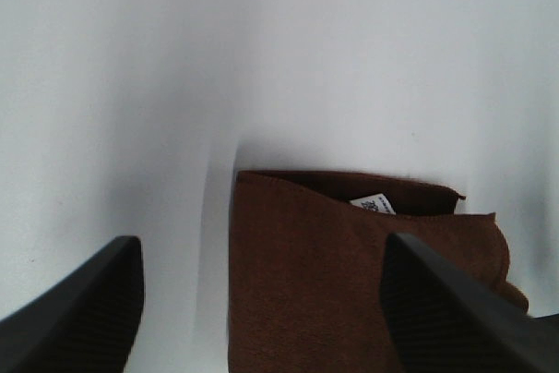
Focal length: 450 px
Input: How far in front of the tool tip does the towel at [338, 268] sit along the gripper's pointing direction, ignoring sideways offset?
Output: Around 10.3 cm.
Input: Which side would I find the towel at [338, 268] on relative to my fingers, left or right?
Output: Right.
